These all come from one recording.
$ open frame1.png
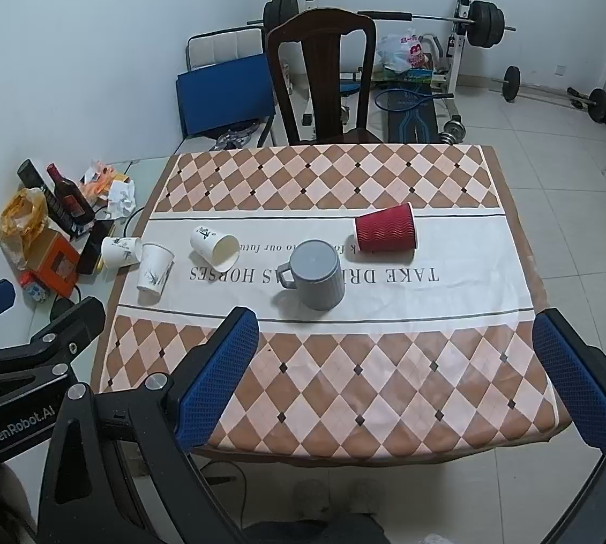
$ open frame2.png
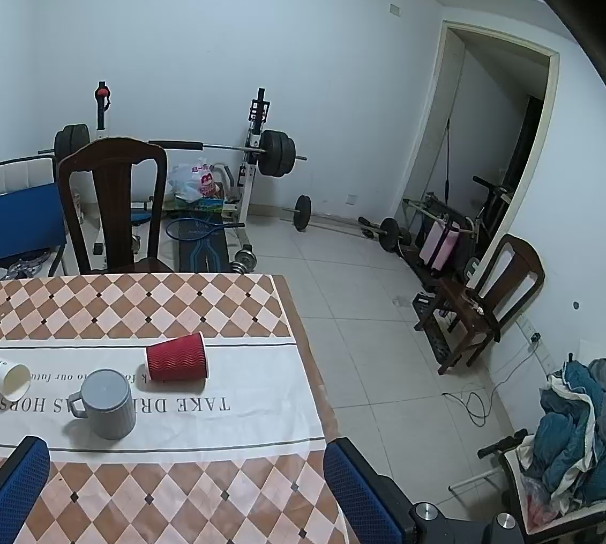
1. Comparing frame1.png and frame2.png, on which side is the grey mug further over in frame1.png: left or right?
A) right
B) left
A)
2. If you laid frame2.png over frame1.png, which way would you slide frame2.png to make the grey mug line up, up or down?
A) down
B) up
B)
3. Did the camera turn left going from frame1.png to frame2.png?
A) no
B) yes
A)
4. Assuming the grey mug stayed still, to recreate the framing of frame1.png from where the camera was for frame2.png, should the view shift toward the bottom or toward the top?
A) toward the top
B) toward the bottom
B)
